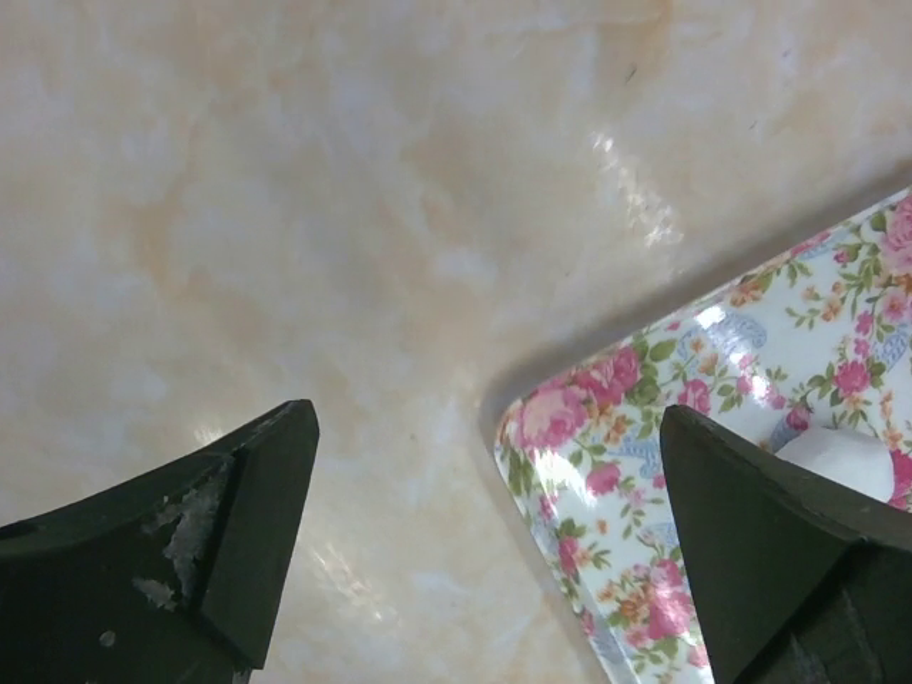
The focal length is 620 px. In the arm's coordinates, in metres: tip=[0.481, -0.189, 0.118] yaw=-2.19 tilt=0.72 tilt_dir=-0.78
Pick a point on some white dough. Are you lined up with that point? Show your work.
White dough: at (840, 455)
Spot straight below the gripper: (448, 351)
Error right in the picture: about 0.162 m
Error up in the picture: about -0.044 m
Picture right, in the arm's axes = (cos(yaw), sin(yaw)) = (cos(-2.19), sin(-2.19)) = (-0.580, -0.814)
Picture up, in the arm's axes = (-sin(yaw), cos(yaw)) = (0.814, -0.580)
Move = error right * picture right + error up * picture up = 0.162 * (-0.580, -0.814) + (-0.044) * (0.814, -0.580) = (-0.130, -0.106) m
Goal = tip + move = (0.481, -0.189) + (-0.130, -0.106) = (0.351, -0.295) m
Length of the move = sqrt((-0.130)^2 + (-0.106)^2) = 0.168 m
Lined up (within 0.02 m)? 0.168 >= 0.02, so no
